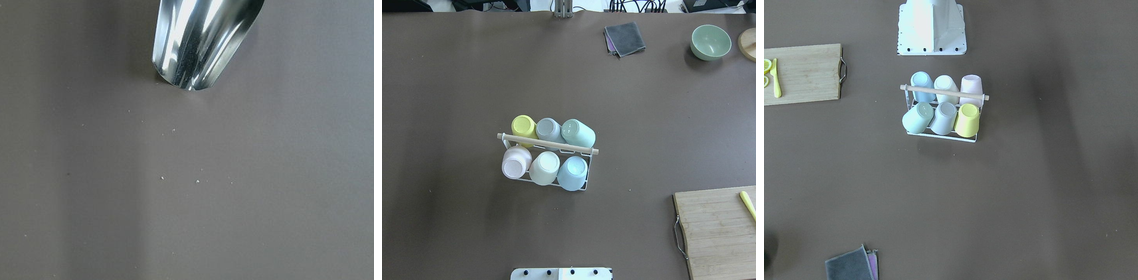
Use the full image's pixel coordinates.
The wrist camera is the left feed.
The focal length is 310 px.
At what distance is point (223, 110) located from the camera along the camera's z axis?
0.337 metres

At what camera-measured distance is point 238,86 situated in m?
0.335

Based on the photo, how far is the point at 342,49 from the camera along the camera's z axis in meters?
0.332

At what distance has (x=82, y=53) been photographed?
1.090 ft

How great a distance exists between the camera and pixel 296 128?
1.110ft

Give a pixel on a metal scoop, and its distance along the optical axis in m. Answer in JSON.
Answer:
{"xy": [208, 31], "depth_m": 0.310}

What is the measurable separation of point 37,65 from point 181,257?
0.882ft

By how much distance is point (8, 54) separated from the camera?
332mm

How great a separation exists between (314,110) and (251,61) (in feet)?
0.288

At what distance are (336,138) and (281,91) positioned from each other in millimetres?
80

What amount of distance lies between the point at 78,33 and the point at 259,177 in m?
0.253

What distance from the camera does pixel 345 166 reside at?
0.341m

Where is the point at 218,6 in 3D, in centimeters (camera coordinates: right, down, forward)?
(3.1, -13.3, 30.6)

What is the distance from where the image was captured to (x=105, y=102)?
33.6cm

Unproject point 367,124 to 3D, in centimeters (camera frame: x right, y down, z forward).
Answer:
(19.6, -1.6, 33.8)
